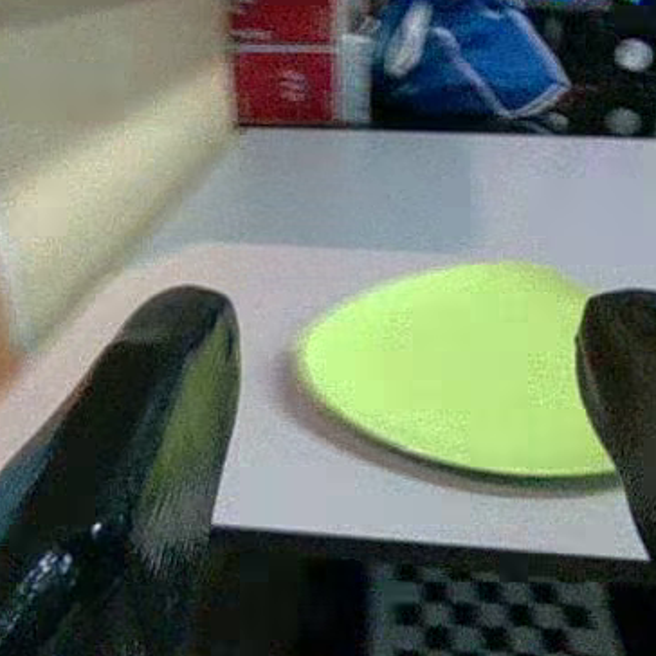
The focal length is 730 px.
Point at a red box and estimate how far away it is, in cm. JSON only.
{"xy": [285, 85], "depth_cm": 100.5}
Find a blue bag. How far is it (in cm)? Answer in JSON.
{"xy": [460, 49], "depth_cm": 101.8}
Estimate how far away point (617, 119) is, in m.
1.216
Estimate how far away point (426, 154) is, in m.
0.872
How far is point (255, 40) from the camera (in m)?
0.987
